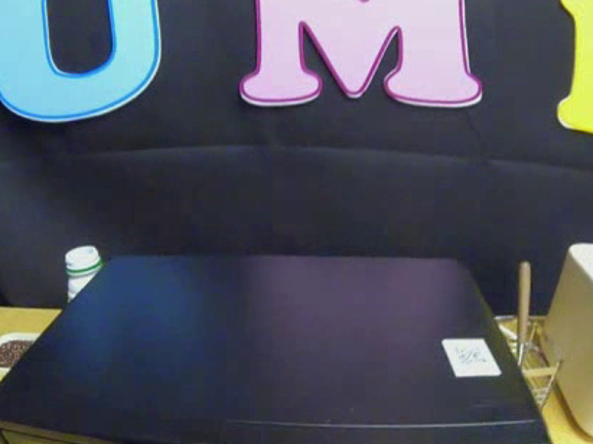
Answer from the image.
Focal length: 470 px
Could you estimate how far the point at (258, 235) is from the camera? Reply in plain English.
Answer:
About 0.810 m from the camera.
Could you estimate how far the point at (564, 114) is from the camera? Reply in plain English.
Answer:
About 0.740 m from the camera.
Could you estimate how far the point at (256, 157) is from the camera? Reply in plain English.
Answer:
About 0.763 m from the camera.
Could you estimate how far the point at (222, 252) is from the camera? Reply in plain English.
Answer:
About 0.820 m from the camera.
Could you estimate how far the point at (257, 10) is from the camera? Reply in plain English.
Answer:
About 0.677 m from the camera.
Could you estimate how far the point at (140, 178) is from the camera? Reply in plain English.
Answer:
About 0.768 m from the camera.
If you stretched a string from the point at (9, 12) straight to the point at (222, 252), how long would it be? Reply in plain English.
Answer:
approx 0.648 m
